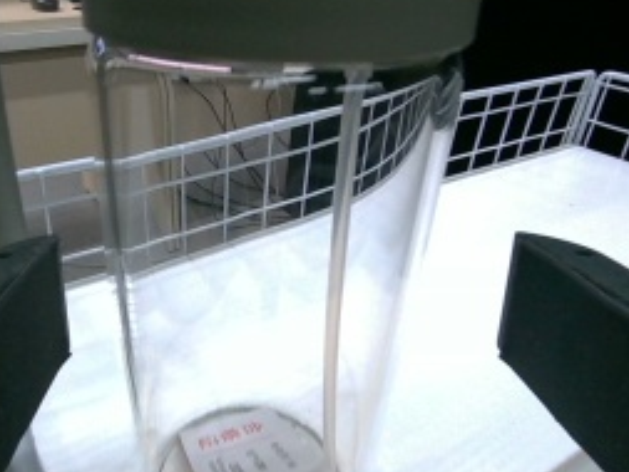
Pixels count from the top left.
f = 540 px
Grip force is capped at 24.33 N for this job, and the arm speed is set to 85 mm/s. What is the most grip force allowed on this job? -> The grip force is capped at 24.33 N.
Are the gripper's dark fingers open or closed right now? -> The gripper is open, with its fingers wide apart.
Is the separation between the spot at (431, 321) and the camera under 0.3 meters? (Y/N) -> Y
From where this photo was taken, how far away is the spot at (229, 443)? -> 0.105 meters
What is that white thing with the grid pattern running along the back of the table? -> It is a low wire mesh barrier.
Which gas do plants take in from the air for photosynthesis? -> Carbon dioxide
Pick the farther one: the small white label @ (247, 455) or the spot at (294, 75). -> the small white label @ (247, 455)
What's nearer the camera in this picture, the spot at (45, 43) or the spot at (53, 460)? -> the spot at (53, 460)
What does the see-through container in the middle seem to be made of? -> Clear glass or plastic
